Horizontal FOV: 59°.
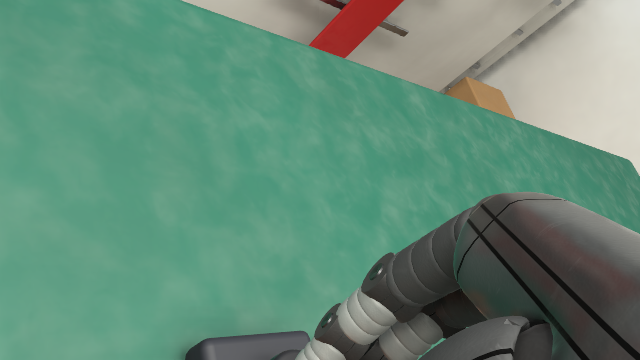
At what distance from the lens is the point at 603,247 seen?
0.257 feet

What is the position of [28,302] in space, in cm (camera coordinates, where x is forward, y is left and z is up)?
(36.4, 18.8, -7.9)

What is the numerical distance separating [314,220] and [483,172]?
40.9 cm

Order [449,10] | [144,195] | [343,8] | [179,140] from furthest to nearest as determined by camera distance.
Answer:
[449,10] > [343,8] > [179,140] > [144,195]

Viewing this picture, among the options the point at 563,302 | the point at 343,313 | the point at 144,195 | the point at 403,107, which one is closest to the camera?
the point at 563,302

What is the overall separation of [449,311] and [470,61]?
96.17 inches

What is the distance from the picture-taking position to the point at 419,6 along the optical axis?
6.712ft

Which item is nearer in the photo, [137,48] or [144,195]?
[144,195]

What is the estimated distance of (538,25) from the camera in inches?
102.48

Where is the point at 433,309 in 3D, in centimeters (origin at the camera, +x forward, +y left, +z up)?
(15.2, -3.1, -3.5)

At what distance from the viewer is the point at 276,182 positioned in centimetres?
57.1

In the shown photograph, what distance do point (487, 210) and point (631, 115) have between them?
2551 mm

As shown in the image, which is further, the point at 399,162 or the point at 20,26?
the point at 399,162

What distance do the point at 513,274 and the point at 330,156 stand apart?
1.858 ft

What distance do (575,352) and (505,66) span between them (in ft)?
9.57

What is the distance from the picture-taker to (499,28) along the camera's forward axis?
2.29 m

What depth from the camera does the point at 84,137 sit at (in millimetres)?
454

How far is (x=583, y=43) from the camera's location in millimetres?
2501

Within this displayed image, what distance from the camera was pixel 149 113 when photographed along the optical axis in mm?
511

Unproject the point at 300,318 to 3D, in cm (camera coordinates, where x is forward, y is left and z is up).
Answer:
(50.0, 1.7, -12.3)

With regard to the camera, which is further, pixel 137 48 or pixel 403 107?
pixel 403 107

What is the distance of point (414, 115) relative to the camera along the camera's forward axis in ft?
2.75

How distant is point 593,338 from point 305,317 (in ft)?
1.49
